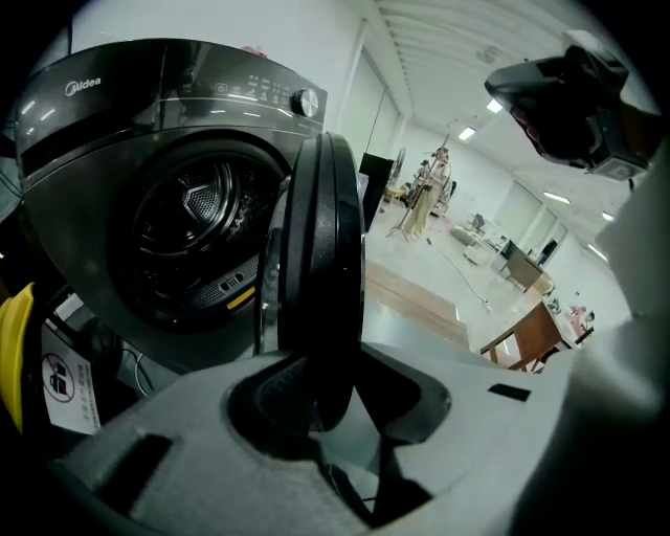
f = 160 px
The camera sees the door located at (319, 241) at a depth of 8 cm.
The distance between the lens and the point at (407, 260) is 200 cm.
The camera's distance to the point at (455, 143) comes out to 341 cm.
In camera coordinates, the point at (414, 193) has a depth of 237 cm.
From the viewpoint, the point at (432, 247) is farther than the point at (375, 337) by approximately 174 cm.
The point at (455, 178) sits 390 cm from the camera.
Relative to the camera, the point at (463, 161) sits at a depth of 356 cm.
